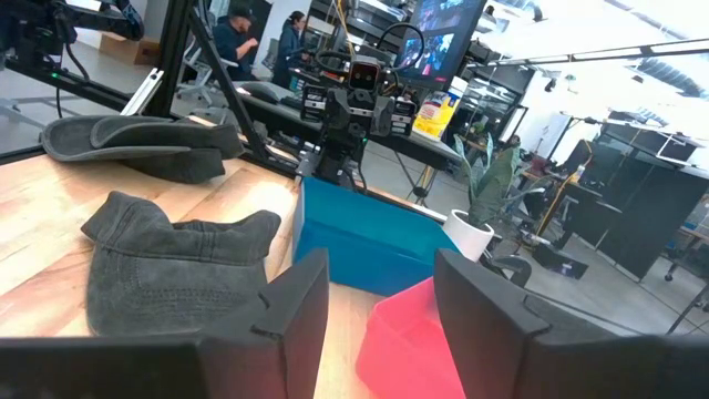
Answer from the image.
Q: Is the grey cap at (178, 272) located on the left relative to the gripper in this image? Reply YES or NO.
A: YES
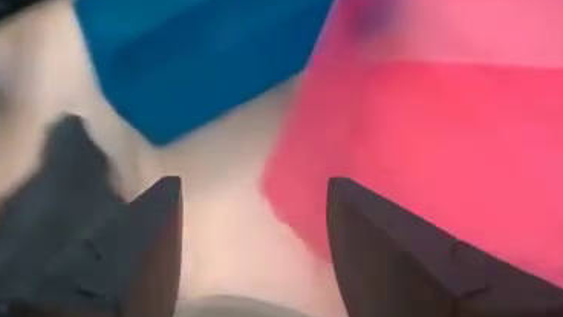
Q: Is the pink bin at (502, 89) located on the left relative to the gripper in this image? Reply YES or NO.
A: NO
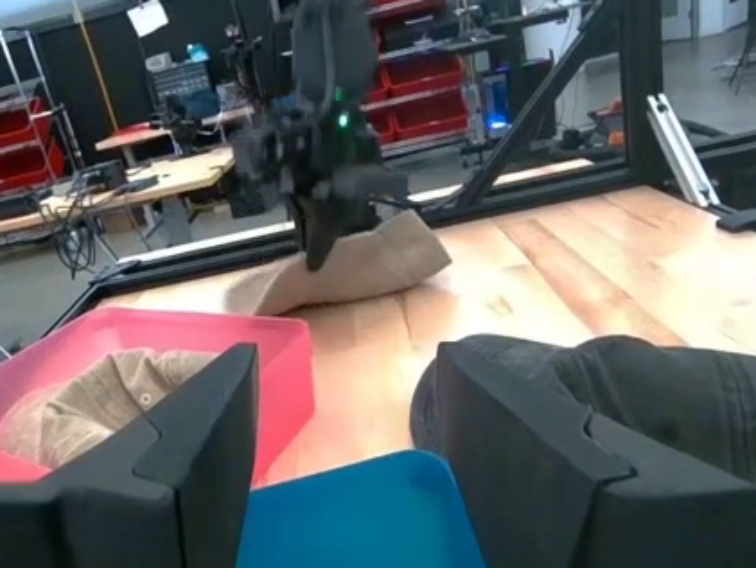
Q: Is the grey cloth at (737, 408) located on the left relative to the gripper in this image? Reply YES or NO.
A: NO
